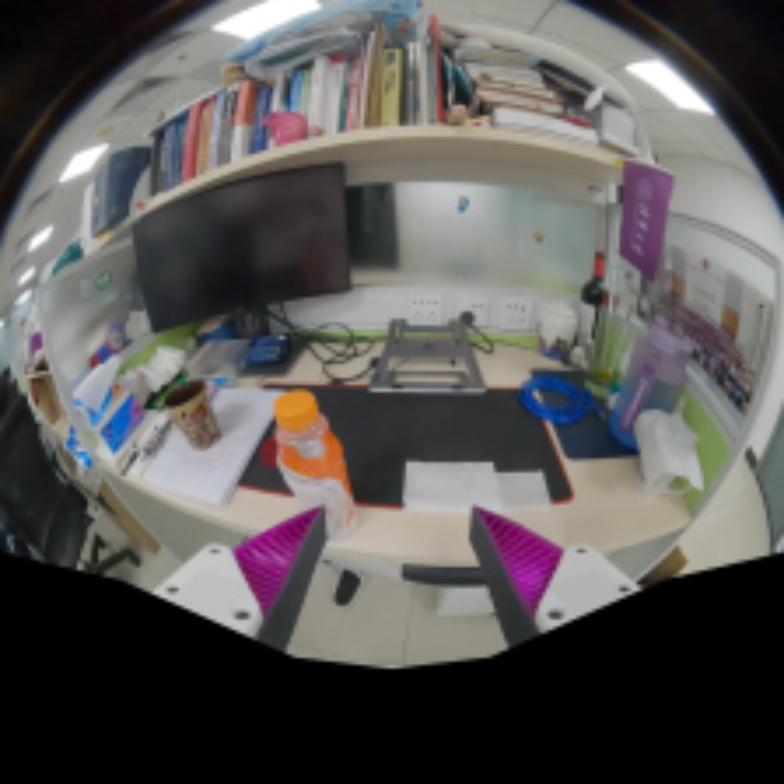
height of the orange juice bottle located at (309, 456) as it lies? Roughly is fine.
0.20 metres
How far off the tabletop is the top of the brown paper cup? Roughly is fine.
0.12 metres
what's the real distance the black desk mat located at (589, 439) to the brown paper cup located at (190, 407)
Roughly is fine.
0.68 metres
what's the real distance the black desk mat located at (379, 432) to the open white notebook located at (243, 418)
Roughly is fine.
0.27 metres
